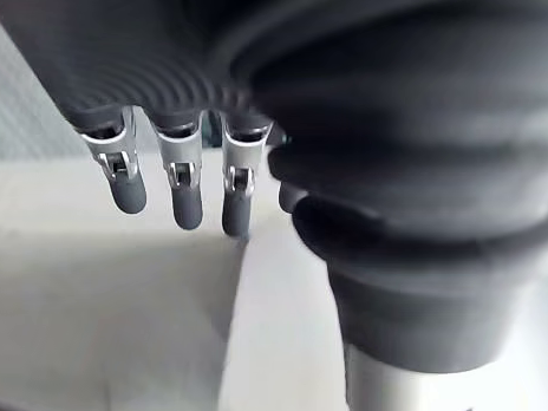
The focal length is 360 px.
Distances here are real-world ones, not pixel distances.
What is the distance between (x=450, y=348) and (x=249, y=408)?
0.111 meters

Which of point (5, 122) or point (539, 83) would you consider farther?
point (5, 122)

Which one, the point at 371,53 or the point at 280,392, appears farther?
the point at 280,392

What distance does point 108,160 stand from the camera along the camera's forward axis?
0.138m

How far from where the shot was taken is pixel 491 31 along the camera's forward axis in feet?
0.165

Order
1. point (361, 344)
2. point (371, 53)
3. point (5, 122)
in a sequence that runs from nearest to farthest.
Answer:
point (371, 53), point (361, 344), point (5, 122)

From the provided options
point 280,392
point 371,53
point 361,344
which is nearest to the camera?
point 371,53

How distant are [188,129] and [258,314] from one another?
9.3cm

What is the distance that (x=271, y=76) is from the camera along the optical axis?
0.204 feet

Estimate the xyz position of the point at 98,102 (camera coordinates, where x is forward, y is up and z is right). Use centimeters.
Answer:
(9.7, 2.7, -4.7)

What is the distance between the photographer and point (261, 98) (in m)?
0.066

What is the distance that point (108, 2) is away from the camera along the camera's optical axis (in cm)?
6.6

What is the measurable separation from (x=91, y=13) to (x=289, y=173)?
0.154 feet

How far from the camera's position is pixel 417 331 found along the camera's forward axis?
64mm

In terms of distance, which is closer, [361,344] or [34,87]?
[361,344]

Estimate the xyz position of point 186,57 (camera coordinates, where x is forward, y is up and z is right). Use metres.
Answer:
(0.073, 0.029, -0.017)

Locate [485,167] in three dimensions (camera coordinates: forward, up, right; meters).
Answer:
(0.053, 0.005, 0.030)

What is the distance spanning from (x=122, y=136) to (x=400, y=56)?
106mm

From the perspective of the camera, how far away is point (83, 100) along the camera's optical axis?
97 millimetres

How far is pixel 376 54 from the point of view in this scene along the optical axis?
0.051m

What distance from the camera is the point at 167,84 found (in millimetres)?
83
